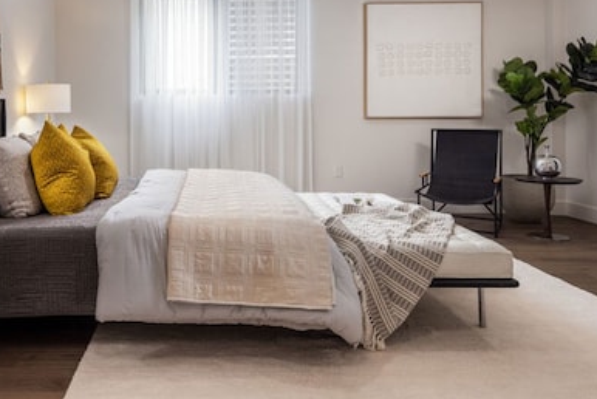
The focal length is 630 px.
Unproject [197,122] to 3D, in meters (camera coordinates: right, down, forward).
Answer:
(-1.02, -0.77, 6.22)

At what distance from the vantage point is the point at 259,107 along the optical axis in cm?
630

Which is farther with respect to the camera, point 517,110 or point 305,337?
point 517,110

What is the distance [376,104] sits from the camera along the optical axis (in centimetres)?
651

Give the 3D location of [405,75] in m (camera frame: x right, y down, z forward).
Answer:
(1.08, -1.27, 6.52)

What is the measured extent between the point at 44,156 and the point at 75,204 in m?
0.32

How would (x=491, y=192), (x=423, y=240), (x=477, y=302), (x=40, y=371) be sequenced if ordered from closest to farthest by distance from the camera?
(x=40, y=371)
(x=423, y=240)
(x=477, y=302)
(x=491, y=192)

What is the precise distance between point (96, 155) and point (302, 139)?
295 centimetres

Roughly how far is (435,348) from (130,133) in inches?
168

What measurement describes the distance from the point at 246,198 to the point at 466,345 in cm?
122

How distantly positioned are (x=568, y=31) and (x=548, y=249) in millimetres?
2643

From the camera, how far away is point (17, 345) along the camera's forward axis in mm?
2740

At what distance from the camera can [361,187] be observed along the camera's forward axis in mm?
6529

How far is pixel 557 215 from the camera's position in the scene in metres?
6.73

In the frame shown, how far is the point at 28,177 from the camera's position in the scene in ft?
9.90

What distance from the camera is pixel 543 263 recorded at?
4.56 m

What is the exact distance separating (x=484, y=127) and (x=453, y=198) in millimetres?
1319

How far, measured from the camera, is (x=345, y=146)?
6527 mm

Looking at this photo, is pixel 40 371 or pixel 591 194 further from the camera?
pixel 591 194

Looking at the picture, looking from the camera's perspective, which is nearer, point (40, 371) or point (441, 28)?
point (40, 371)

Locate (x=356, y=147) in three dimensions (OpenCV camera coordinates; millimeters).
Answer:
(584, -533, 6543)

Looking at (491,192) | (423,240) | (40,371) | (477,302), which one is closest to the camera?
(40,371)

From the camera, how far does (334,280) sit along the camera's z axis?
104 inches
